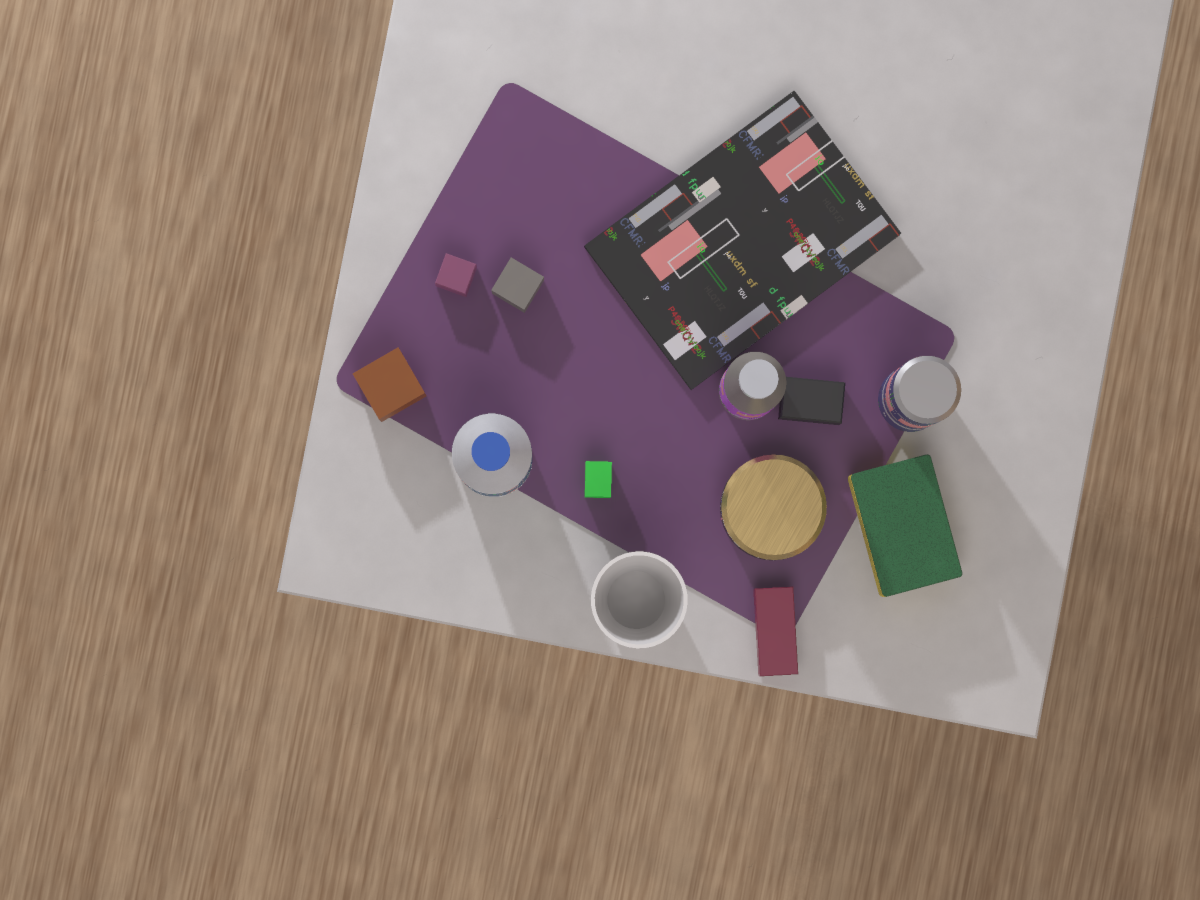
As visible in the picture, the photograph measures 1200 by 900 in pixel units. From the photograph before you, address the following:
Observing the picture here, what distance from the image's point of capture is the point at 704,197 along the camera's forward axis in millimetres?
2725

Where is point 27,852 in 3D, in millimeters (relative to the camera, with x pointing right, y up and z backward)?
(-576, -405, -3366)

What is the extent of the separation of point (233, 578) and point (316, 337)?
258 millimetres

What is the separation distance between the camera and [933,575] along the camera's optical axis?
269.2 centimetres

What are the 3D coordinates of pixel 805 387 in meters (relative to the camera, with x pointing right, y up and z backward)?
(0.166, 0.050, -2.703)

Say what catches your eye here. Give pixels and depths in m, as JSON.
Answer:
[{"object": "box", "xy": [775, 631], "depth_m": 2.701}]

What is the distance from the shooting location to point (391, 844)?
3371mm

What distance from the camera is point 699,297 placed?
272.2 centimetres

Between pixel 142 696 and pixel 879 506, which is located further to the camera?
pixel 142 696

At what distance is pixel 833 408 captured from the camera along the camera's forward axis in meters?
2.703

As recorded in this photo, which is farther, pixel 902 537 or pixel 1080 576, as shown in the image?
pixel 1080 576

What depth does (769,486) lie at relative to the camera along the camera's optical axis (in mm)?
2694

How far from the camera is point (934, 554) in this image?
2693mm

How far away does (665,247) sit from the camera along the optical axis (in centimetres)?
272.3

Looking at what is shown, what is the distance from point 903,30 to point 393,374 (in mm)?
507

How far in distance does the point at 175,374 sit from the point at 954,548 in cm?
101.0

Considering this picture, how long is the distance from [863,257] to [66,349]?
1.007m
